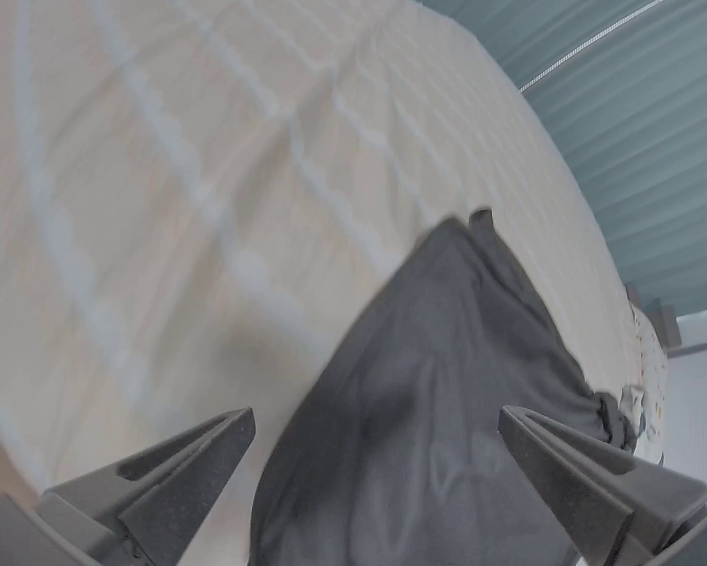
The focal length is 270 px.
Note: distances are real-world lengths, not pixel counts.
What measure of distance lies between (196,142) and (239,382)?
0.437 ft

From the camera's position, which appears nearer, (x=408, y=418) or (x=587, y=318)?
(x=408, y=418)

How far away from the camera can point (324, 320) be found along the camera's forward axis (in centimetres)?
14.8

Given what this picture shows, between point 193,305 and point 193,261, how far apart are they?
0.021m

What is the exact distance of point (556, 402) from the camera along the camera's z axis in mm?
254

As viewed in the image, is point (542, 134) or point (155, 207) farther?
point (542, 134)

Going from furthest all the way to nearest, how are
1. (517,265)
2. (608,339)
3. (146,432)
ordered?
1. (608,339)
2. (517,265)
3. (146,432)

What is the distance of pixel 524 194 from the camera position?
1.253 feet

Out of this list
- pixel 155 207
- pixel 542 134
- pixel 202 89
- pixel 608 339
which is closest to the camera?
pixel 155 207

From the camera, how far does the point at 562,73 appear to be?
843 millimetres

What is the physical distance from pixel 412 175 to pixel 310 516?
25.5 centimetres

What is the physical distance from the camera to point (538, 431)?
6.3 cm

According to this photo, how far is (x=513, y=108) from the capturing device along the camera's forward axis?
1.966ft

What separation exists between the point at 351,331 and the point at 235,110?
161 mm

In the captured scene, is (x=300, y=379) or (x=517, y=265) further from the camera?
(x=517, y=265)

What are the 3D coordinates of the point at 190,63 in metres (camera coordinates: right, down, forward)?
(-0.119, -0.154, 0.139)

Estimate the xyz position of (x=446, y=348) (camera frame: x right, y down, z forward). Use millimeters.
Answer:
(66, 47, 180)

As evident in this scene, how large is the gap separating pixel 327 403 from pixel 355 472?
1.61 inches

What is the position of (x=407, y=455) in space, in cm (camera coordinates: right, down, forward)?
(3.1, 10.4, 14.1)

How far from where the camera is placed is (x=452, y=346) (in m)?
0.184

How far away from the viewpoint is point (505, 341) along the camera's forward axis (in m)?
0.221

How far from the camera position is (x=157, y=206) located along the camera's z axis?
0.378ft

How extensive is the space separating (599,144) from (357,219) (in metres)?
1.569
